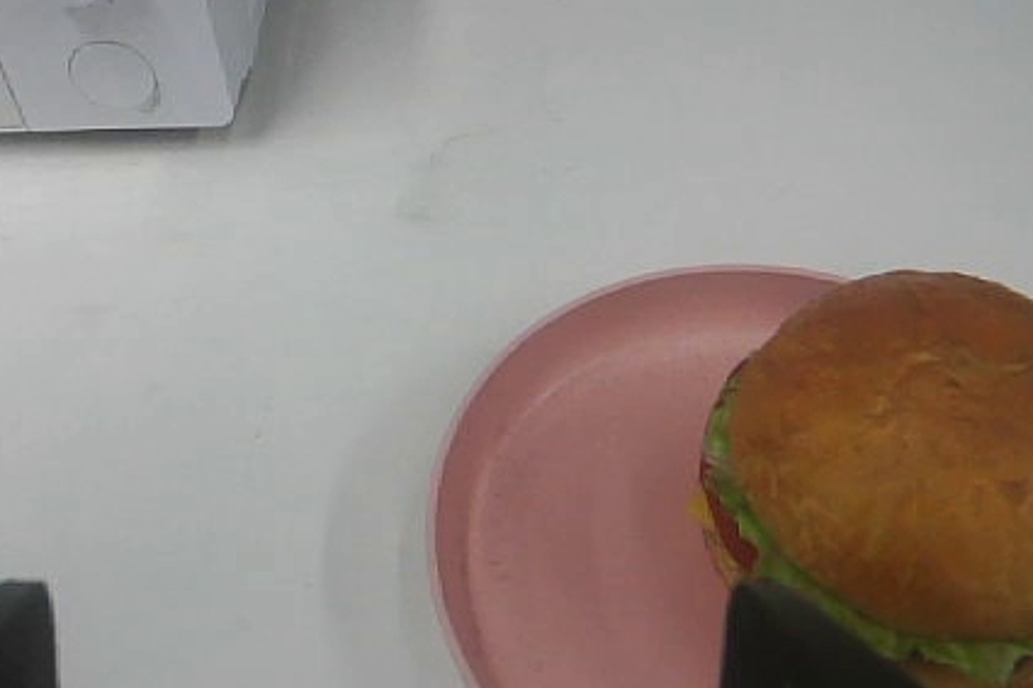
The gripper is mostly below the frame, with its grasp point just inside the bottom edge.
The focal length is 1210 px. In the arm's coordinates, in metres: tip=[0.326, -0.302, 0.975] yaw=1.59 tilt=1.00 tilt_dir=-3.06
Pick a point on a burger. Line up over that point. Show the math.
Burger: pixel (939, 477)
Spot straight below the gripper: below the picture
Offset right in the picture: about 0.122 m
Offset up in the picture: about 0.101 m
Picture right, in the arm's axes = (cos(yaw), sin(yaw)) = (cos(1.59), sin(1.59)) = (-0.019, 1.000)
Picture up, in the arm's axes = (-sin(yaw), cos(yaw)) = (-1.000, -0.019)
Move = offset right * picture right + offset up * picture up = 0.122 * (-0.019, 1.000) + 0.101 * (-1.000, -0.019) = (-0.103, 0.120) m
Target = tip + move = (0.326, -0.302) + (-0.103, 0.120) = (0.223, -0.182) m
Distance to move = sqrt((-0.103)^2 + 0.120^2) = 0.158 m
Already lined up (within 0.02 m)? 0.158 >= 0.02, so no
